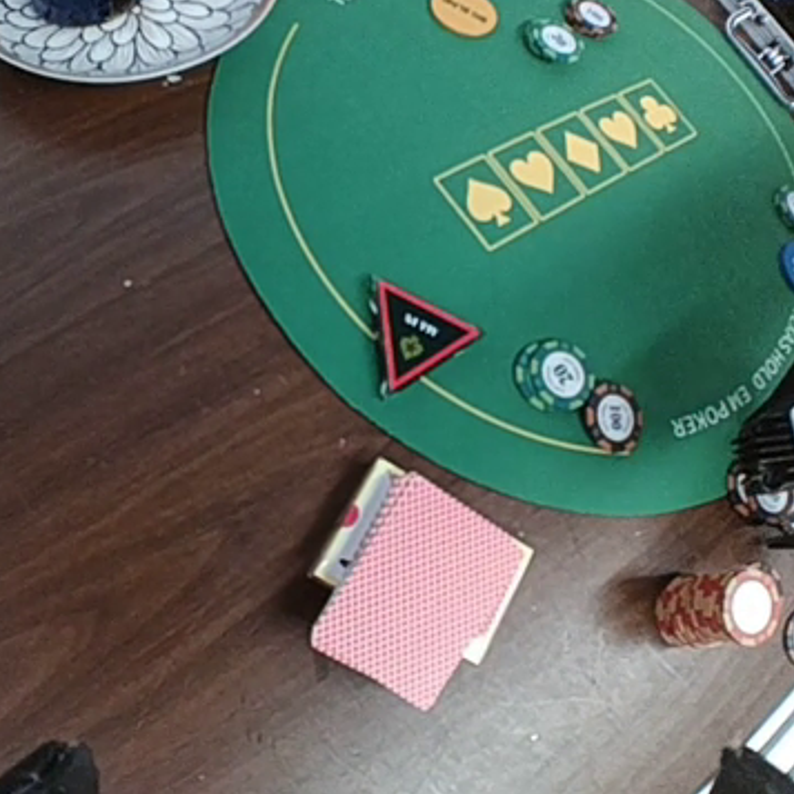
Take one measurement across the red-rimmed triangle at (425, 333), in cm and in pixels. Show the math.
Real size ≈ 5.4 cm
Edge pixels: (380, 338), (478, 329)
Size in pixels = √((478 - 380)² + (338 - 329)²) = 98 px
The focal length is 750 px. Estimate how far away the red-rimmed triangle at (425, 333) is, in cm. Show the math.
Depth = focal length × real size / size in pixels = 750 × 5.4 / 98 = 41.3 cm
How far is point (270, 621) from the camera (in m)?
0.345
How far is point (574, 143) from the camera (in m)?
0.471
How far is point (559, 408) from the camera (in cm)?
40.5
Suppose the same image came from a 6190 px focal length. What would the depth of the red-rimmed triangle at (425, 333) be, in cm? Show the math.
Depth = focal length × real size / size in pixels = 6190 × 5.4 / 98 = 341.1 cm
